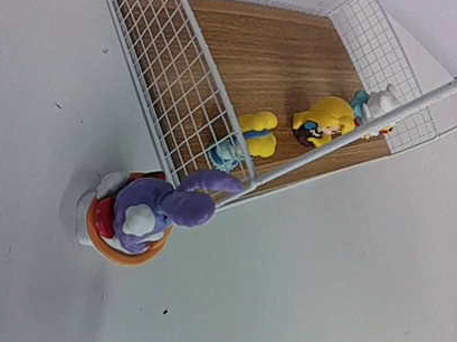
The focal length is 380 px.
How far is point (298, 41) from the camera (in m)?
0.365
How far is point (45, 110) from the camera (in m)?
0.231
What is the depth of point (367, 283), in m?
0.358
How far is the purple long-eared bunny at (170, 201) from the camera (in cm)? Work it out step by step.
Real span ≈ 5.9 cm
Endpoints: (114, 227), (229, 174)
Span in the image = √((229 − 114)² + (227 − 174)²) = 127 px
Depth = focal length × real span / span in the image = 380 × 5.9 / 127 = 17.7 cm
